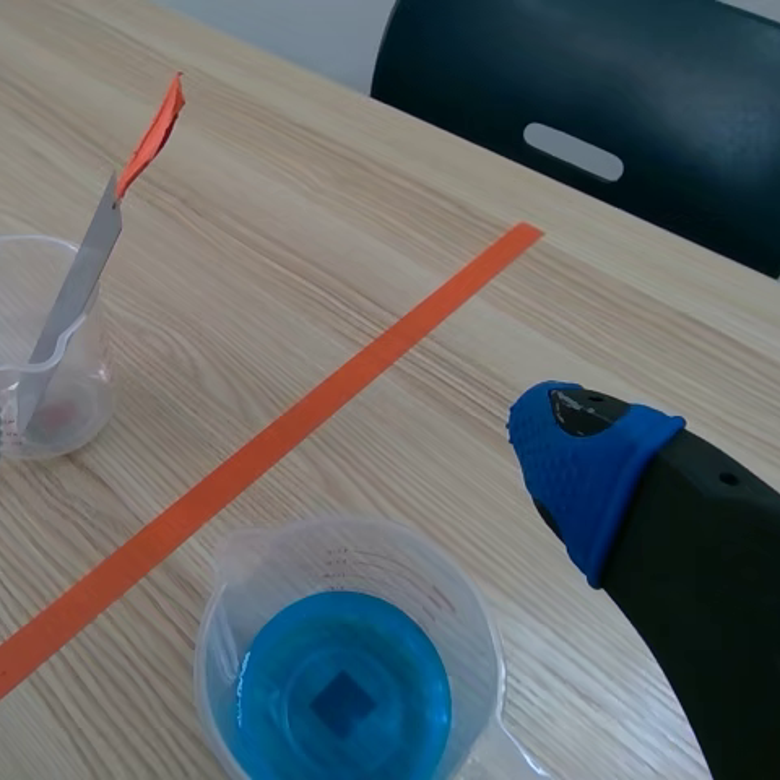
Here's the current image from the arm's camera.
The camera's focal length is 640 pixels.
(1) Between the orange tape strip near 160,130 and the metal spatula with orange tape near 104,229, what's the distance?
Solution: 2.0 inches
